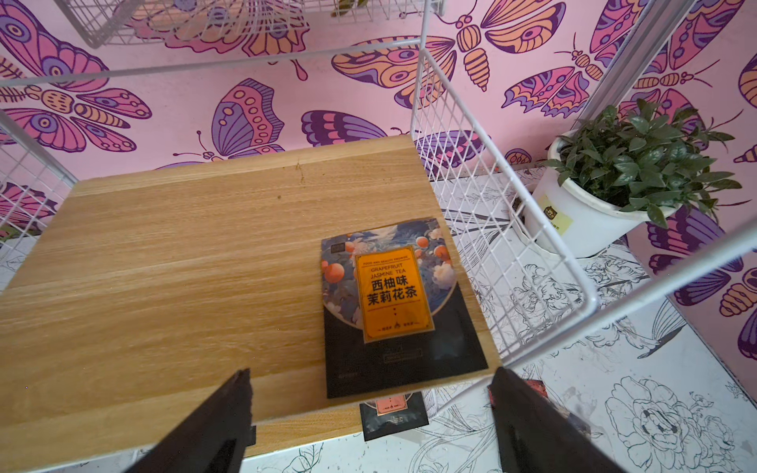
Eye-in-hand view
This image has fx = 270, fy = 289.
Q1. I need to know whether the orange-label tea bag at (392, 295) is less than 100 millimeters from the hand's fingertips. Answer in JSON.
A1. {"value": true}

